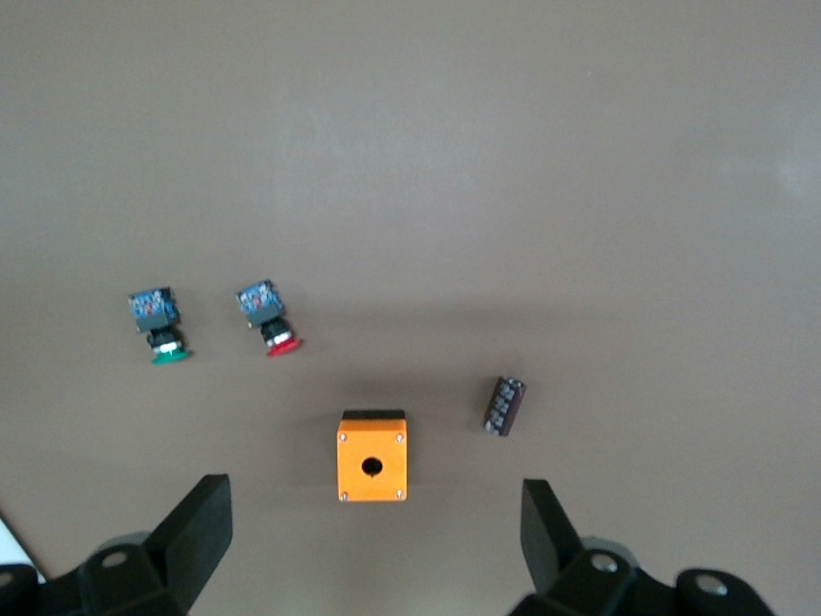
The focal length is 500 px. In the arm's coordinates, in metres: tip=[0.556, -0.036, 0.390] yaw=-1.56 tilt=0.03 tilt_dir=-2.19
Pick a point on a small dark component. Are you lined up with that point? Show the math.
Small dark component: at (508, 392)
Where the gripper would land: (390, 316)
Error right in the image ≈ 0.128 m
Error up in the image ≈ -0.084 m
Image right, in the arm's axes = (cos(yaw), sin(yaw)) = (cos(-1.56), sin(-1.56)) = (0.011, -1.000)
Image up, in the arm's axes = (-sin(yaw), cos(yaw)) = (1.000, 0.011)
Move = error right × image right + error up × image up = 0.128 × (0.011, -1.000) + (-0.084) × (1.000, 0.011) = (-0.083, -0.129) m
Goal = tip + move = (0.556, -0.036) + (-0.083, -0.129) = (0.473, -0.165) m
Length of the move = √((-0.083)² + (-0.129)²) = 0.153 m
Lined up (within 0.02 m)? 0.153 ≥ 0.02, so no
